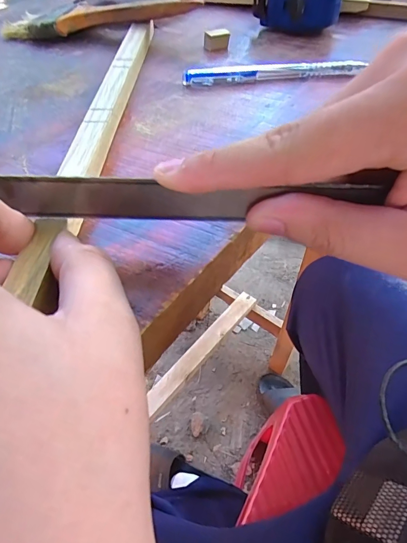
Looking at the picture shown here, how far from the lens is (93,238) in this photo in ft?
0.551

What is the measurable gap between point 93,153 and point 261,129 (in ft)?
0.339

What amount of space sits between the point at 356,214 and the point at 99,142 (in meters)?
0.137

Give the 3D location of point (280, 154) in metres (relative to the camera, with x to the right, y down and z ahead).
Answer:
(0.024, -0.037, 0.115)

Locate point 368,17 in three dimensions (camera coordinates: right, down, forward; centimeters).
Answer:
(15.8, -24.3, 35.1)

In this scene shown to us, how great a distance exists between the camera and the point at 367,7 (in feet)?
1.140

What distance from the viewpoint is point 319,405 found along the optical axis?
550 millimetres

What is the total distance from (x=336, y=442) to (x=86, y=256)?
0.515 metres

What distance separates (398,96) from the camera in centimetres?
10.1

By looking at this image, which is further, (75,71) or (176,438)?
(176,438)

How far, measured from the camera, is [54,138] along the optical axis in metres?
0.224

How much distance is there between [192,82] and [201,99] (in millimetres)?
21

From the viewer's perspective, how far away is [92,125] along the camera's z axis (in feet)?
0.671

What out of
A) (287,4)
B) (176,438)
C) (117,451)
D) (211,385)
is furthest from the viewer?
(211,385)

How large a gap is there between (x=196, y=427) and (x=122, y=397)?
0.933m

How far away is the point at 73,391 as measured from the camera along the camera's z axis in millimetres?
78

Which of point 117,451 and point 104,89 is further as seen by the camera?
point 104,89

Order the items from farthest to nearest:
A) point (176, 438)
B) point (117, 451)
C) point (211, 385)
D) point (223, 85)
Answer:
point (211, 385)
point (176, 438)
point (223, 85)
point (117, 451)

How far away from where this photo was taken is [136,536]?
0.074m

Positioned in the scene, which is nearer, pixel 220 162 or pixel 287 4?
pixel 220 162

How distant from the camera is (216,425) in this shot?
0.969 metres

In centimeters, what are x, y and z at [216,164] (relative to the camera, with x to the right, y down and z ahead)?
(0.5, -3.7, 12.5)

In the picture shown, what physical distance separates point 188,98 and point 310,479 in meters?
0.485
